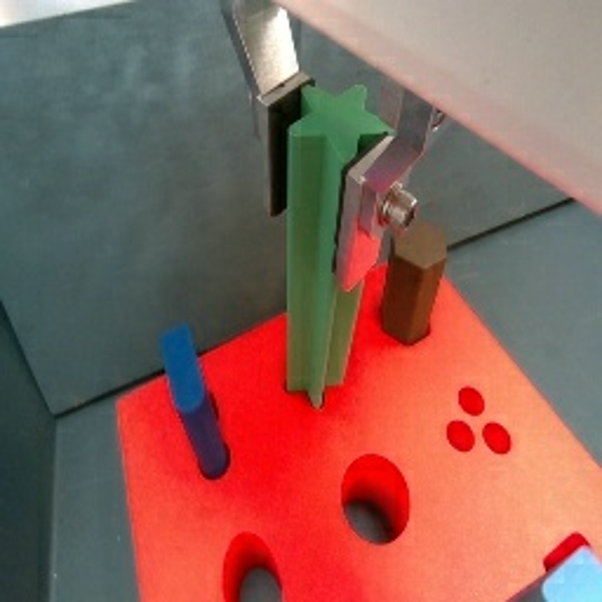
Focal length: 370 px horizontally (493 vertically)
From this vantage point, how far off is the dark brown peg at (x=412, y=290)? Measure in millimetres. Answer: The z-distance from the camera to the dark brown peg at (x=412, y=290) is 213 mm.
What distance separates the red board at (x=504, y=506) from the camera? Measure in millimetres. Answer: The distance from the camera to the red board at (x=504, y=506) is 186 mm.
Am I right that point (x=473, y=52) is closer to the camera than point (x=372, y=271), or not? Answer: yes
